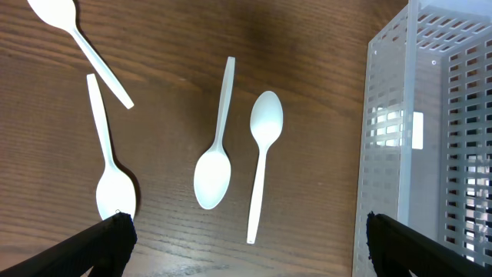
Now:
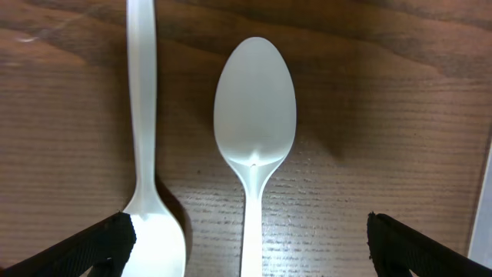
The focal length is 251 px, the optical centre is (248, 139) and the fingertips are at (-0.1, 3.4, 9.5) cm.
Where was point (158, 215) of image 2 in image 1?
[221, 154]
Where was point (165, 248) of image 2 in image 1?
[221, 171]
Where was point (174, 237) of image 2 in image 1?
[226, 166]
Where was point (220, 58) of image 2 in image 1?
[255, 96]
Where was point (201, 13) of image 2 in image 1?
[250, 80]
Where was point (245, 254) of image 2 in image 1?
[256, 182]
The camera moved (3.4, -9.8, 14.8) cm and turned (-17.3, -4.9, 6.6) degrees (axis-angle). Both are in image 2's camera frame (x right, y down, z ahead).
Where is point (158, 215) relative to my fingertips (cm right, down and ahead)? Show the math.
In image 1: (221, 154)
Lens distortion: small
Without the rotation = (221, 154) rotated by (17.3, 4.9, -6.6) degrees = (240, 79)
Disparity in y = 79 - 215 = -136 px
Pixels from centre = 79 - 139 = -60 px
Depth = (focal length * move down - pixels from centre * move ahead) / disparity = (251 * (-9.8) - (-60) * 14.8) / (-136) = (-2459.8 - (-888)) / (-136) = -1571.8 / (-136) = 11.6 cm
Right of the camera = (x - centre x) * depth / focal length = (158 - 248) * 11.6 / 251 = -4.2 cm
Down from the camera = (y - centre y) * depth / focal length = (215 - 139) * 11.6 / 251 = 3.5 cm
Offset = (right, down, depth) - fingertips = (-4.2, 3.5, 11.6) - (-0.1, 3.4, 9.5) = (-4.1, 0.1, 2.1) cm
Between the fingers? no
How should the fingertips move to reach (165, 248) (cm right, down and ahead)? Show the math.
In image 1: (221, 171)
Lens distortion: small
Without the rotation = (221, 171) rotated by (17.3, 4.9, -6.6) degrees = (242, 96)
Disparity in y = 96 - 248 = -152 px
Pixels from centre = 96 - 139 = -43 px
Depth = (focal length * move down - pixels from centre * move ahead) / disparity = (251 * (-9.8) - (-43) * 14.8) / (-152) = (-2459.8 - (-636.4)) / (-152) = -1823.4 / (-152) = 12.0 cm
Right of the camera = (x - centre x) * depth / focal length = (165 - 248) * 12.0 / 251 = -4.0 cm
Down from the camera = (y - centre y) * depth / focal length = (248 - 139) * 12.0 / 251 = 5.2 cm
Offset = (right, down, depth) - fingertips = (-4.0, 5.2, 12.0) - (-0.1, 3.4, 9.5) = (-3.9, 1.8, 2.5) cm
Between the fingers? no
